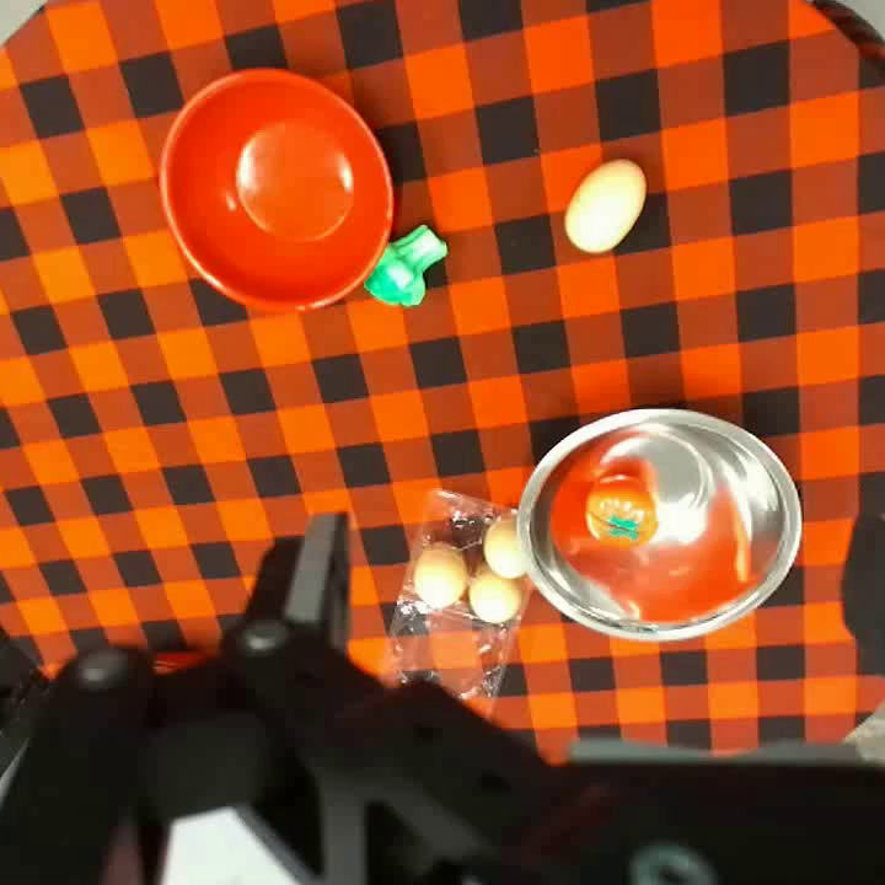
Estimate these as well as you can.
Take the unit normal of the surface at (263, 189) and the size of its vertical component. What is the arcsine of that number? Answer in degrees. 87
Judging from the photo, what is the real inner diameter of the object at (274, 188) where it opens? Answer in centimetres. 15
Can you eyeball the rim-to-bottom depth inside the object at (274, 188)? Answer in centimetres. 5
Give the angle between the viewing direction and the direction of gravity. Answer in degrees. 29
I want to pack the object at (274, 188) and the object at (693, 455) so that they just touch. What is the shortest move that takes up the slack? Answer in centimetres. 19
